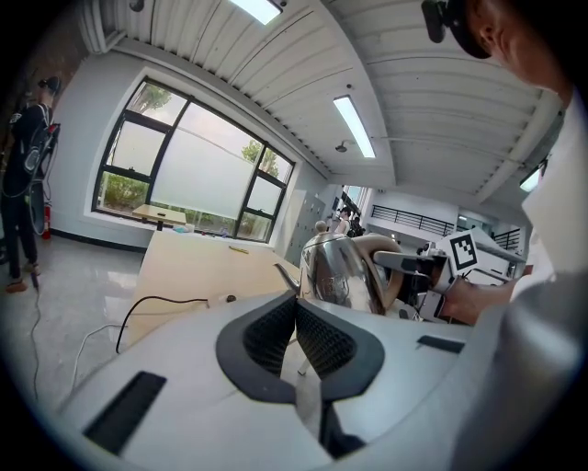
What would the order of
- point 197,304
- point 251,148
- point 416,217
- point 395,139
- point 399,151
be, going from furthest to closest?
point 416,217 > point 251,148 > point 399,151 > point 395,139 > point 197,304

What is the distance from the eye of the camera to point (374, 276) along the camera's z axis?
216 millimetres

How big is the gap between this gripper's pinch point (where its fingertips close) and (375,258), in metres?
0.181

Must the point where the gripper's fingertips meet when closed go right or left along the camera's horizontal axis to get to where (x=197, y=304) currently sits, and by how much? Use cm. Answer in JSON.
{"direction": "left", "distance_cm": 32.3}

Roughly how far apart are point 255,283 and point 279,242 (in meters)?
2.554

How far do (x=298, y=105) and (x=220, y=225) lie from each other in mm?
2580

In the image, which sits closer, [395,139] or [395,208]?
[395,139]

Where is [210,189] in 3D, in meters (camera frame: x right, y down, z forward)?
(-1.523, -0.796, 2.247)

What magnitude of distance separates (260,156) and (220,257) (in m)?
2.562

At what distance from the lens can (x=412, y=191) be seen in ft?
8.388

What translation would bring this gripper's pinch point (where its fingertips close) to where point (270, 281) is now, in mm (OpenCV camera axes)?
(-142, 213, 639)

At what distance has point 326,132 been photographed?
2.226 meters

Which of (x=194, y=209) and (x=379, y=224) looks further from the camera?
(x=379, y=224)

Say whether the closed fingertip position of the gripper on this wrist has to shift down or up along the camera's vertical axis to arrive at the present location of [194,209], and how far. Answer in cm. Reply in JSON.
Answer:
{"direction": "up", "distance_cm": 48.6}

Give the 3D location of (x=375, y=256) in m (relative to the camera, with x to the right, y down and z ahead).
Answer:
(0.145, 0.041, 0.228)

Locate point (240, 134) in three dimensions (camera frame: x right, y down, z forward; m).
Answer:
(-1.052, -1.921, 2.261)

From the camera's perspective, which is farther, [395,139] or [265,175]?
[265,175]

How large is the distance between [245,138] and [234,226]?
1815mm

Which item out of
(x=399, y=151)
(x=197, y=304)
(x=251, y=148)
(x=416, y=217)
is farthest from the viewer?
(x=416, y=217)

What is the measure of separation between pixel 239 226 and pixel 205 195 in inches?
35.96

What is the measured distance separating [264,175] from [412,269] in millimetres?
3140

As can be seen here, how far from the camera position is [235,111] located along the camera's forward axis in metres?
1.786

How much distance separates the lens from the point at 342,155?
2.806m

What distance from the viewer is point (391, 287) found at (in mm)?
213

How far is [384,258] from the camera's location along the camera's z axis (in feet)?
0.707

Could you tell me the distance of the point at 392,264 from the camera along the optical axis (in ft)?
0.670

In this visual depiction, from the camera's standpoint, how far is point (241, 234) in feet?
9.716
